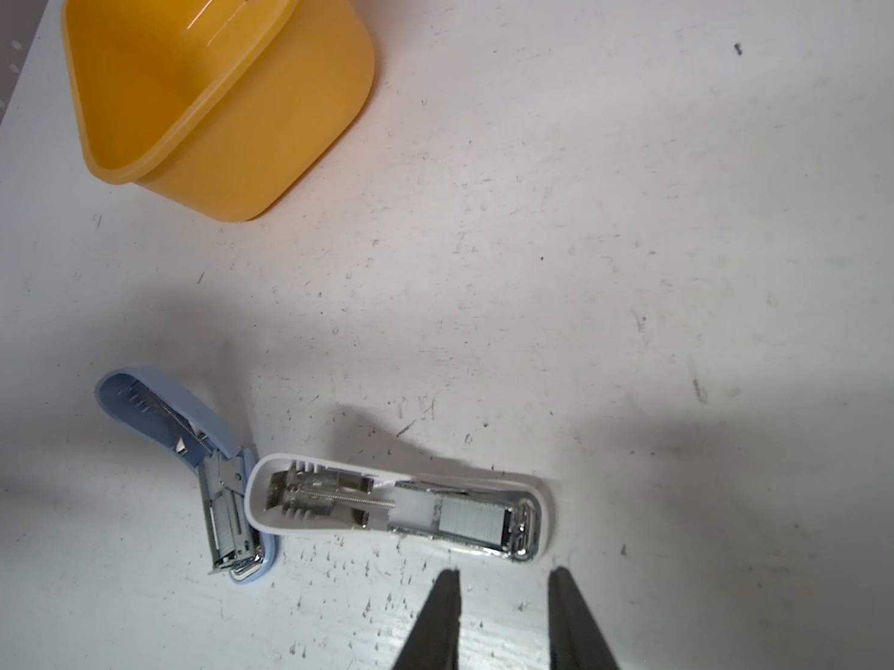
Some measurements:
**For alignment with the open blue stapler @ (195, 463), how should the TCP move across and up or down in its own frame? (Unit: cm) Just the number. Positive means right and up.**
-15.0, -4.7

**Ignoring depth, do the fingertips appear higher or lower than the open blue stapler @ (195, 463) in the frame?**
lower

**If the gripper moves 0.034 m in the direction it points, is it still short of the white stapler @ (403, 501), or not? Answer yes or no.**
yes

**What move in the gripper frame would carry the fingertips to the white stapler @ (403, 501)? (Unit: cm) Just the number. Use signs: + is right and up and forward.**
-3.9, -3.6, 6.1

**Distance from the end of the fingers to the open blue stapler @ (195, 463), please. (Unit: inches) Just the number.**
7.3

